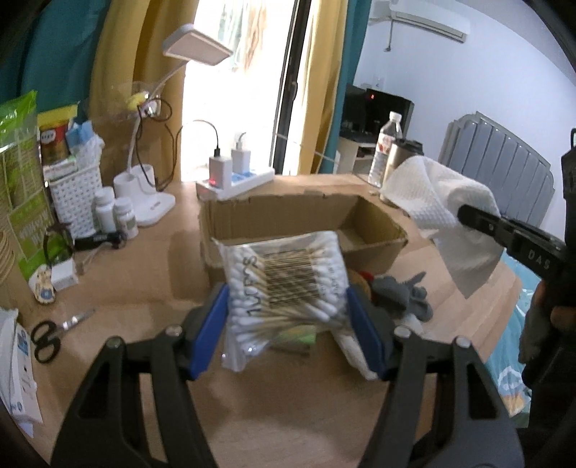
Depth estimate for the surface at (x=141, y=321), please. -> About 18.7 cm from the camera.
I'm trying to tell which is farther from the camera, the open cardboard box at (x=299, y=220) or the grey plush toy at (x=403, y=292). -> the open cardboard box
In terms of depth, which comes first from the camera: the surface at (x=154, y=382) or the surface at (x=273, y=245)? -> Closer: the surface at (x=154, y=382)
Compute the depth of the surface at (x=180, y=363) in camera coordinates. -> Its depth is about 6.0 cm.
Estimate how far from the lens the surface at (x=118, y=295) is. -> Close to 20.3 cm.
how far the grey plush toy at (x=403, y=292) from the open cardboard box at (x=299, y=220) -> roughly 18.9 cm
